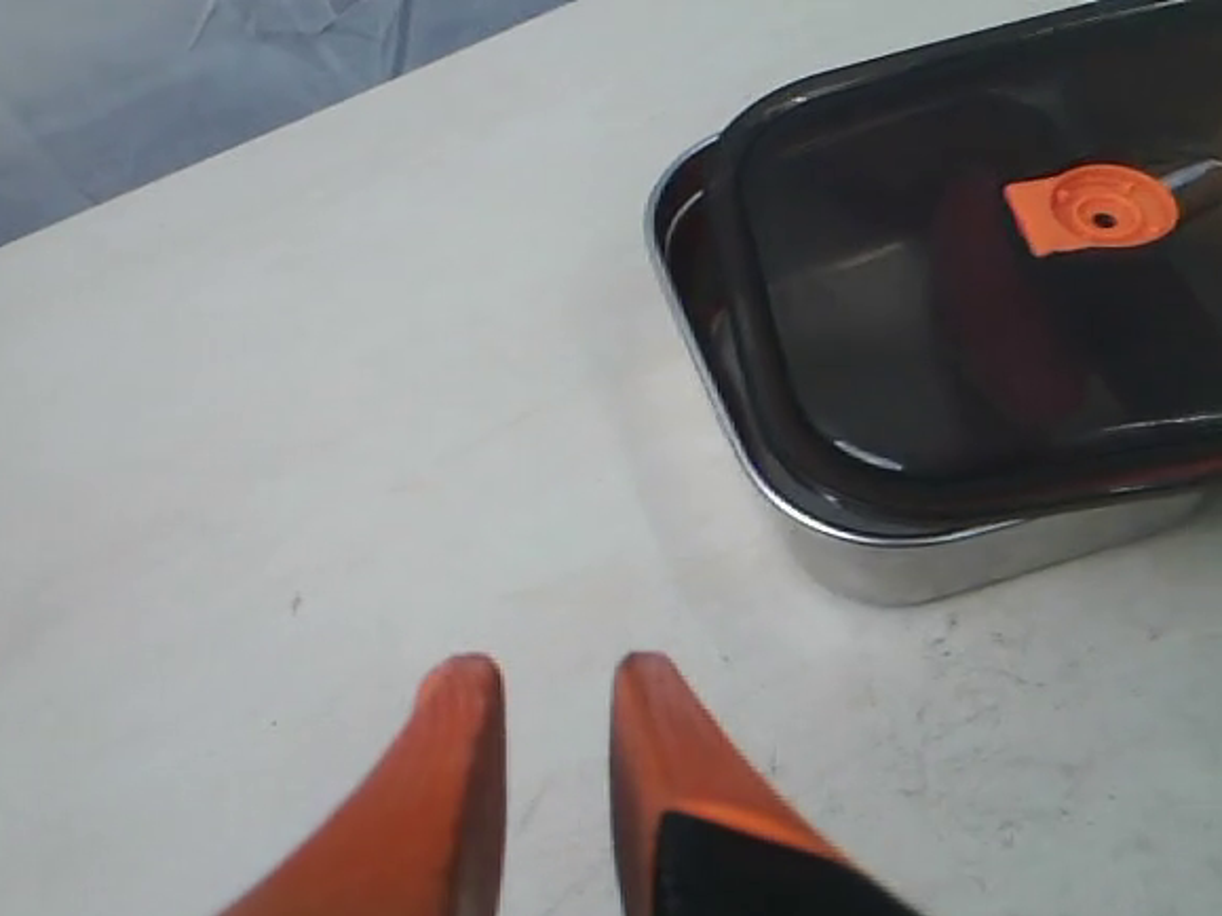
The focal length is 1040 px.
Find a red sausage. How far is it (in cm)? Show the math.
Position in the image: (995, 294)
Edges: (943, 331), (1033, 289)
Apparent size = sqrt((1033 - 943)^2 + (331 - 289)^2) = 99 px
Real size ≈ 2.3 cm
Depth = focal length * real size / apparent size = 1040 * 2.3 / 99 = 24.2 cm
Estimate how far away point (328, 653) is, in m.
0.326
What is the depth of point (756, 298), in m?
0.271
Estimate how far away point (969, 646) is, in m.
0.286
